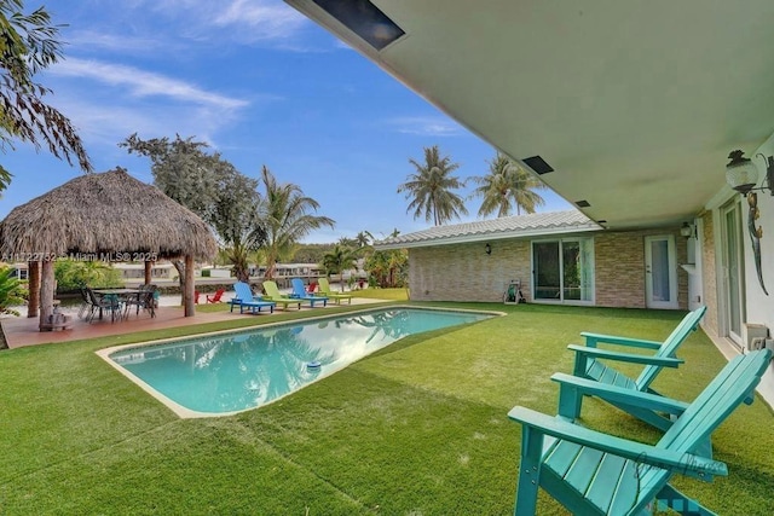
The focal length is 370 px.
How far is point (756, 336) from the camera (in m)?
4.047
